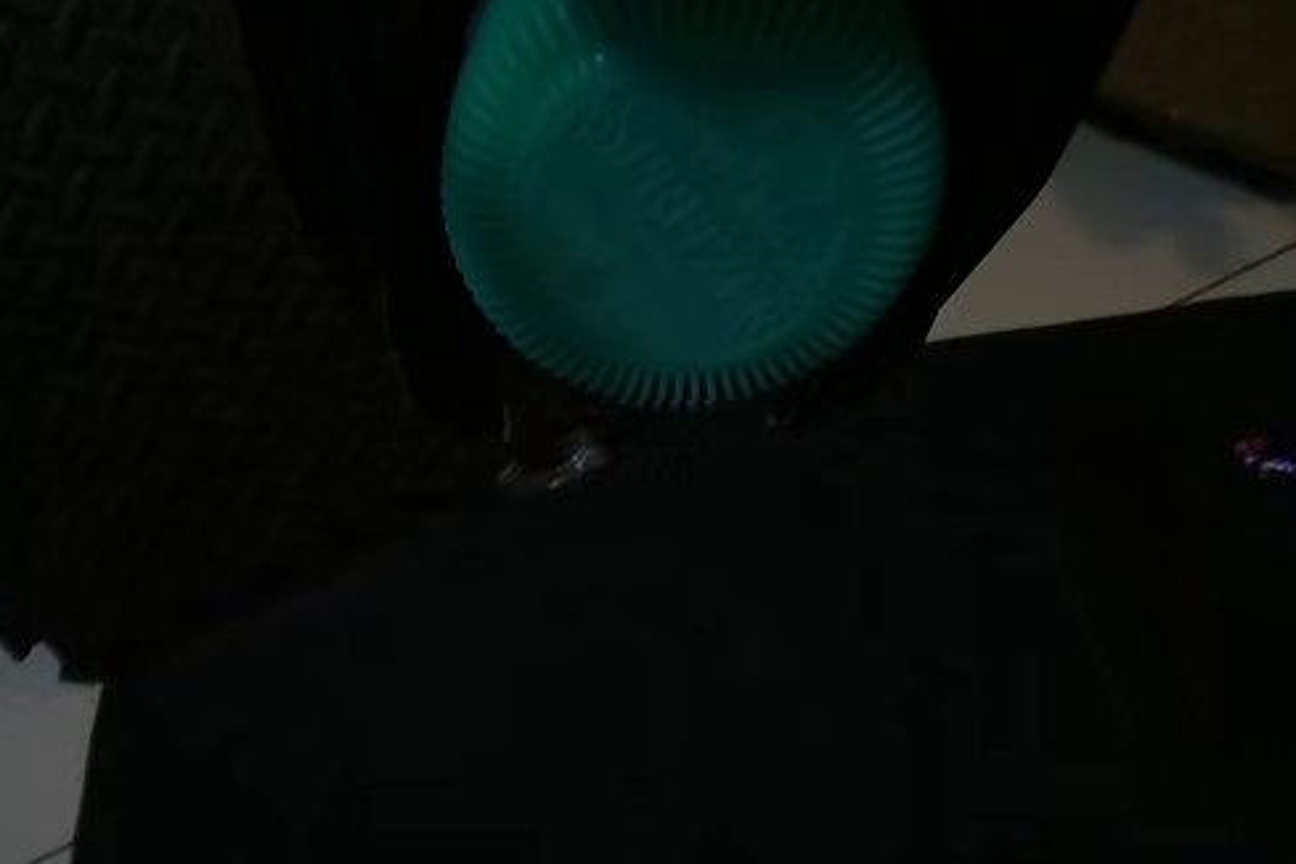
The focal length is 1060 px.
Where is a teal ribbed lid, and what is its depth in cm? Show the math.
Pixel: (690, 189)
Edge pixels: (446, 149), (942, 149)
Size in pixels = 942 − 446 = 496 px
Physical size ≈ 3.2 cm
Distance = focal length × physical size ÷ size in pixels = 1060 × 3.2 ÷ 496 = 6.8 cm
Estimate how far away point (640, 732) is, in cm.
62.0
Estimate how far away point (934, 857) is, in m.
0.559
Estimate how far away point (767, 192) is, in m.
0.069
